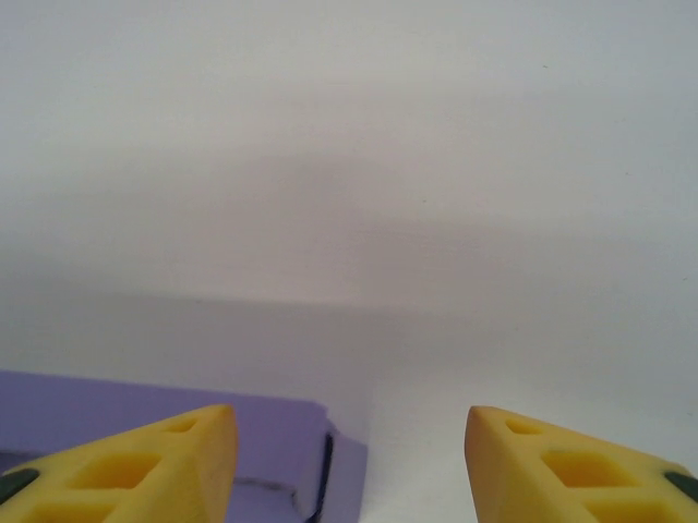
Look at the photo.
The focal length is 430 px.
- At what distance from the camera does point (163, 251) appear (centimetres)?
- Close to 29.9 cm.
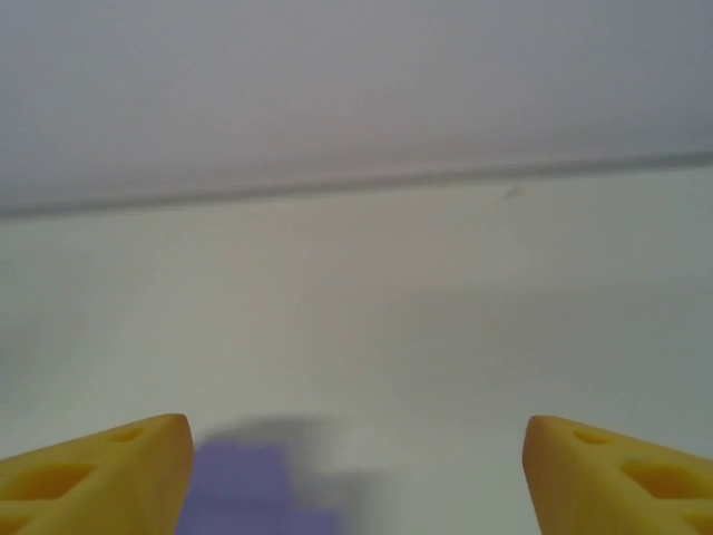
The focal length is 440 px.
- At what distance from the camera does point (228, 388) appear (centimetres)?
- Close to 35.6 cm.
